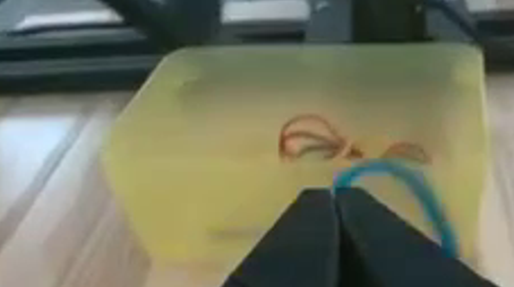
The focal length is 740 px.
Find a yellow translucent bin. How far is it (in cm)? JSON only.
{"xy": [247, 120], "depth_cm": 45.9}
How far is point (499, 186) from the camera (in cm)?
40.7
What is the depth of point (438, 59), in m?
0.426
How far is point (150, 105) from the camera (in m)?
0.415
